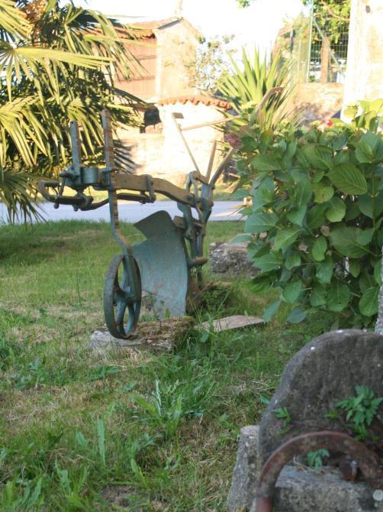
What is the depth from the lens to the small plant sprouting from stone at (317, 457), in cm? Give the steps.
Edges: (306, 457), (329, 457)
True size across the line of sight ≈ 6.4 cm
Size in the image = 329 - 306 = 23 px
Focal length ≈ 640 px
Depth = focal length × true size / size in the image = 640 × 6.4 / 23 = 178.1 cm
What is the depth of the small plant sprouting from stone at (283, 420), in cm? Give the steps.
Edges: (278, 408), (289, 429)
True size across the line of sight ≈ 6.7 cm
Size in the image = √((289 - 278)² + (429 - 408)²) = 24 px
Depth = focal length × true size / size in the image = 640 × 6.7 / 24 = 178.7 cm
